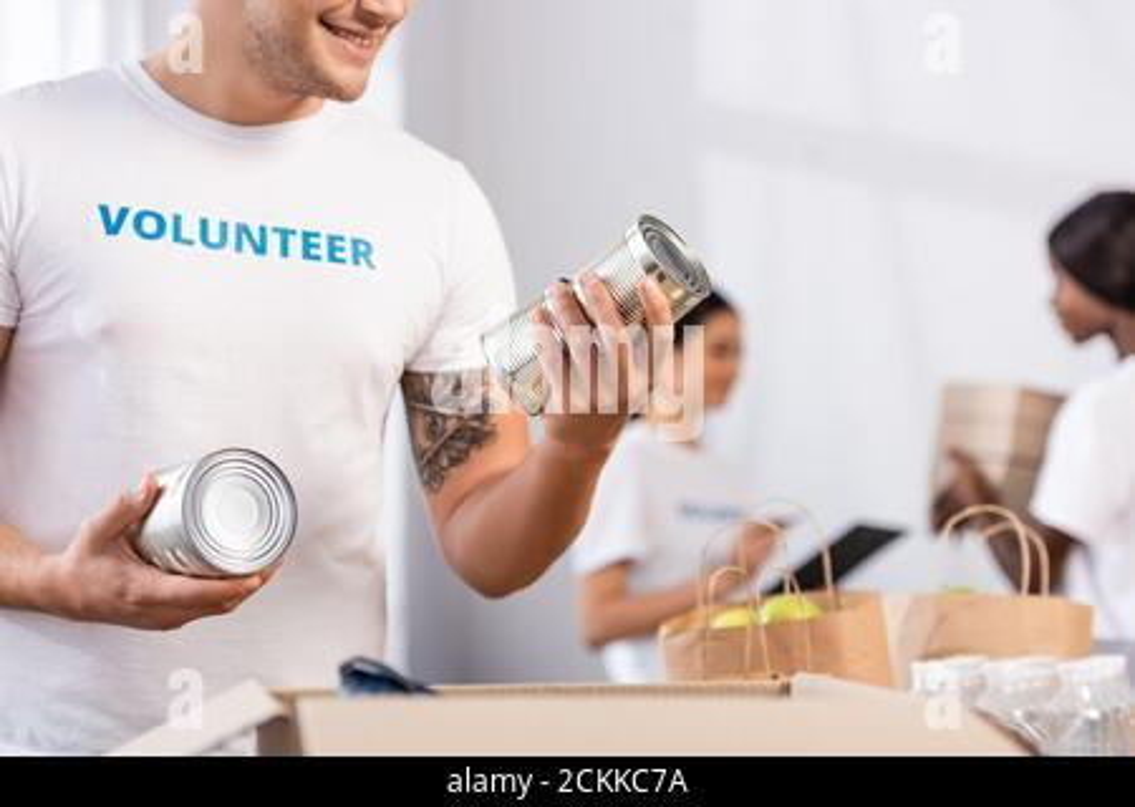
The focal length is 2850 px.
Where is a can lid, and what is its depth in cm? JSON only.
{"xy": [669, 255], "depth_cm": 238.3}
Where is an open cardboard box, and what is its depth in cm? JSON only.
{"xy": [591, 722], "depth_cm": 186.5}
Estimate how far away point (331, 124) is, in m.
2.781
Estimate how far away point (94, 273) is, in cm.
256.4
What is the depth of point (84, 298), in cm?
255.8
